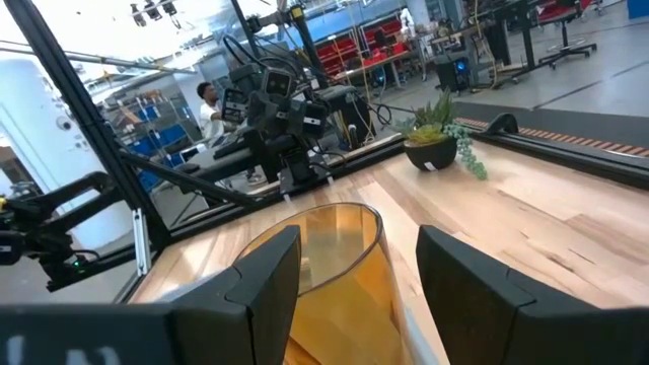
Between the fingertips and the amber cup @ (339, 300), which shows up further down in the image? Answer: the amber cup @ (339, 300)
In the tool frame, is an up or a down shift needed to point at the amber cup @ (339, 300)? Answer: down
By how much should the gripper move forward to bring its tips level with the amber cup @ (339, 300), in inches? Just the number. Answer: 0.5
